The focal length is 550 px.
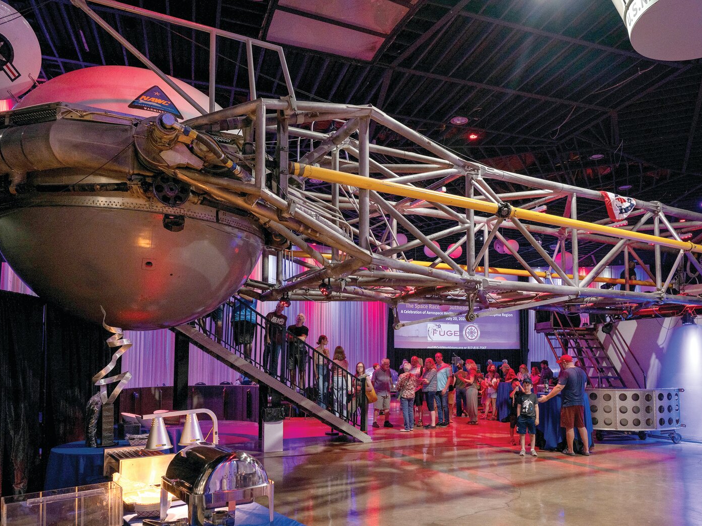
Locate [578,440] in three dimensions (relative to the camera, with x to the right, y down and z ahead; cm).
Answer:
(498, 388, 1192)

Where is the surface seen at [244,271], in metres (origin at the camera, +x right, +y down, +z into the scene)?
(-1.10, 0.09, 5.65)

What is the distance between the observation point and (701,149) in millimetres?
14141

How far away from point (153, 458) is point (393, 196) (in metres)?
14.5

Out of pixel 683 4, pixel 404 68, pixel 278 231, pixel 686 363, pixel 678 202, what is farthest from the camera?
pixel 678 202

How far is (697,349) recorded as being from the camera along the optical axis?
45.7 feet

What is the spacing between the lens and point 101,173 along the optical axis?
462 centimetres

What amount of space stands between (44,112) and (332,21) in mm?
5004

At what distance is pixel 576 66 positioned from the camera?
1012cm

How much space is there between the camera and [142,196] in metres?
4.72

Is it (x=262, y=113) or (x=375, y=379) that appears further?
(x=375, y=379)

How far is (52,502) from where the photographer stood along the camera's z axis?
370cm

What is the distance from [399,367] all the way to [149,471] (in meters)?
23.1

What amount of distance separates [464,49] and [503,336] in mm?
20490

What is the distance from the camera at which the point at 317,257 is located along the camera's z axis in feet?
25.2

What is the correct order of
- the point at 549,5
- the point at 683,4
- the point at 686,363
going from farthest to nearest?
1. the point at 686,363
2. the point at 549,5
3. the point at 683,4

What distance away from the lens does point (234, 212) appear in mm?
5377

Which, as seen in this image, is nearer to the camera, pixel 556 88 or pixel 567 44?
pixel 567 44

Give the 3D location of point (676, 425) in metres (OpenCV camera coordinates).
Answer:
(8.18, 4.07, 13.66)

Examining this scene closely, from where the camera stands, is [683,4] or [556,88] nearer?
[683,4]

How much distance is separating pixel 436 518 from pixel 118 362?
468 centimetres

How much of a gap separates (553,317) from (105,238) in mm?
13947

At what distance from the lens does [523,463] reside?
35.3ft
